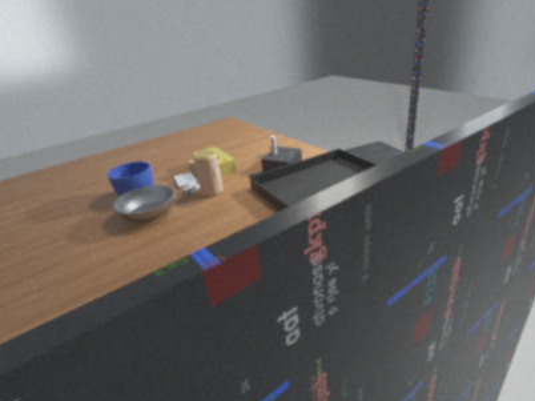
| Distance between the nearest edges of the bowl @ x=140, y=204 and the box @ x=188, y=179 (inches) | 2.7 inches |
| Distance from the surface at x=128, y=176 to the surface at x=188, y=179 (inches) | 7.2 inches |
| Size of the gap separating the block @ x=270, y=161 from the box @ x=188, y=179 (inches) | 8.3 inches |
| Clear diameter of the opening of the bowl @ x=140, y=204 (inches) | 5.9 inches |
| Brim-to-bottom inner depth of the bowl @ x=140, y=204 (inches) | 1.6 inches |
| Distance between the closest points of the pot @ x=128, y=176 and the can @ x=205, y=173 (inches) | 5.7 inches |
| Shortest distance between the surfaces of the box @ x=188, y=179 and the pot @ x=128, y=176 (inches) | 2.7 inches |
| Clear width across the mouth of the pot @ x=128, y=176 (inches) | 4.5 inches |
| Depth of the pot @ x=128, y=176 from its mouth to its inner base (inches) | 3.1 inches |
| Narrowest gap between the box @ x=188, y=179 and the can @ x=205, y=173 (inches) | 1.8 inches |
